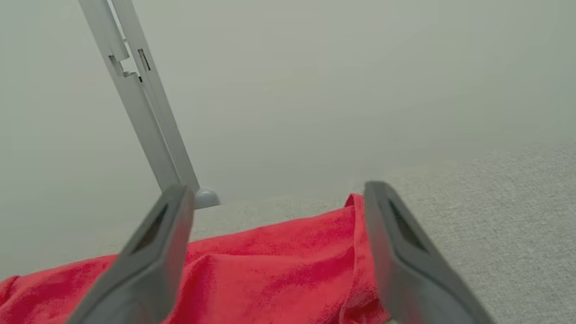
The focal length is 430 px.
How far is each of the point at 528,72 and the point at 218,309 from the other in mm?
621

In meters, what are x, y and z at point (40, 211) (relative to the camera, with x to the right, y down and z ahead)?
(-0.471, 0.095, 0.788)

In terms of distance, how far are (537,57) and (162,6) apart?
56.1cm

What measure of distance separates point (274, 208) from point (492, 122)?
17.70 inches

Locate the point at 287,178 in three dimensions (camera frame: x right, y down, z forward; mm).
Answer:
(-1, 29, 746)

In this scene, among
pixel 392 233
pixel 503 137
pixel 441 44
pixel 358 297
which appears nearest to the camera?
pixel 392 233

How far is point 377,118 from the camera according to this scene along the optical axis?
695 millimetres

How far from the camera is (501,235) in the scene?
1.004 feet

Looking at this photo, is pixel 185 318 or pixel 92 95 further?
pixel 92 95

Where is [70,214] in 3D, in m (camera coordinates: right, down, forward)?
(-0.411, 0.099, 0.788)

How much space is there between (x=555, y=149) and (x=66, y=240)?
50.2cm

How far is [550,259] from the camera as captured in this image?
278mm

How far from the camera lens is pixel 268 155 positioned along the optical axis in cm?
72.9

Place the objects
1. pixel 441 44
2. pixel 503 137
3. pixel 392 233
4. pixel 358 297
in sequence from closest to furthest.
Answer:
pixel 392 233
pixel 358 297
pixel 441 44
pixel 503 137

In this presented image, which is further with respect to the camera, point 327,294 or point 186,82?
point 186,82

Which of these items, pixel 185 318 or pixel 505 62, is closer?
pixel 185 318

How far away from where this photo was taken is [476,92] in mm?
674

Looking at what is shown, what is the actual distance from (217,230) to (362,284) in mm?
197

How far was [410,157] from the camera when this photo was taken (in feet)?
2.37

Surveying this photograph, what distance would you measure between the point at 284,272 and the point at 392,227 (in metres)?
0.16

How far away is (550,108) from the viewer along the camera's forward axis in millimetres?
681

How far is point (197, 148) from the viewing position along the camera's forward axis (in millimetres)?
727

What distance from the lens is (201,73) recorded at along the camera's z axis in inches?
26.38
